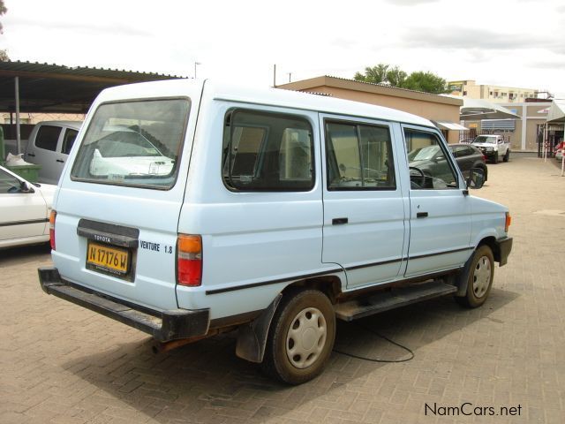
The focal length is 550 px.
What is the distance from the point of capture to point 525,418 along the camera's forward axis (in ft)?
11.5

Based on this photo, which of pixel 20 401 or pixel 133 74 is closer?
pixel 20 401

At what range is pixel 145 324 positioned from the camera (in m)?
3.27

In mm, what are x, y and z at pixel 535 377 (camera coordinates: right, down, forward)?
(1887, 1235, 4129)

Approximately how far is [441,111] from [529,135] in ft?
109

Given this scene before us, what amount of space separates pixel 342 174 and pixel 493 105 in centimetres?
4023

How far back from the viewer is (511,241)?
627 centimetres

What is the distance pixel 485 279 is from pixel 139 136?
3.95m

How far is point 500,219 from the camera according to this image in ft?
19.5

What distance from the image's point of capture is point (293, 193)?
3719mm

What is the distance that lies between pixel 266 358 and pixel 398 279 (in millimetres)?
1517

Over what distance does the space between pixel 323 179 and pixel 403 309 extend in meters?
2.49

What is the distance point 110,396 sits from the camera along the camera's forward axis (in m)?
3.69

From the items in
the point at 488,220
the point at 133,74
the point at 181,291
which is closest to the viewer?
the point at 181,291

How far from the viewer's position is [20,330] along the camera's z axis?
4.88 meters

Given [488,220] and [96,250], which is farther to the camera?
[488,220]

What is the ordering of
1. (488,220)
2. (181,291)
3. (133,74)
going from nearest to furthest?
(181,291) → (488,220) → (133,74)

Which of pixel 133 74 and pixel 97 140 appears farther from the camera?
pixel 133 74

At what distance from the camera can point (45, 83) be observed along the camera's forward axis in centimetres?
1406

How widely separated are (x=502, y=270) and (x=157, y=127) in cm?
575

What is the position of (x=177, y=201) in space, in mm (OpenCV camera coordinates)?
(-613, -60, 3244)

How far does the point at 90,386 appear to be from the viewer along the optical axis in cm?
383

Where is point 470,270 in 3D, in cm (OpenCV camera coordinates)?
(190, 59, 557)
